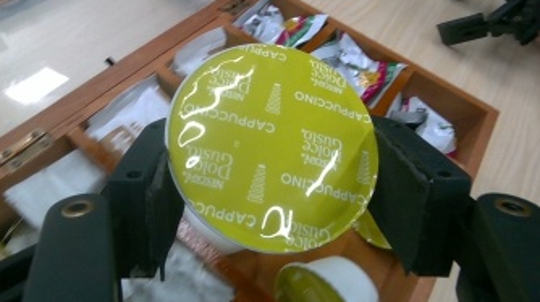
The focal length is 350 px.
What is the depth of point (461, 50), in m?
0.35
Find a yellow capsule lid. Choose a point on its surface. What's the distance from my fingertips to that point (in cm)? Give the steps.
Where the fingertips would meet: at (269, 142), depth ~ 11.4 cm
Yellow capsule lid: at (270, 142), depth ~ 8.8 cm
Ahead = object depth - fingertip depth = 8.8 - 11.4 = -2.6 cm
Right of the fingertips ~ -0.2 cm
Down from the fingertips ~ -0.2 cm
Straight-line distance = sqrt(ahead**2 + right**2 + down**2) = sqrt((-2.6)**2 + (-0.2)**2 + (-0.2)**2) = 2.6 cm
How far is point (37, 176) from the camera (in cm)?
17.8
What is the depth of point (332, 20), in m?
0.27
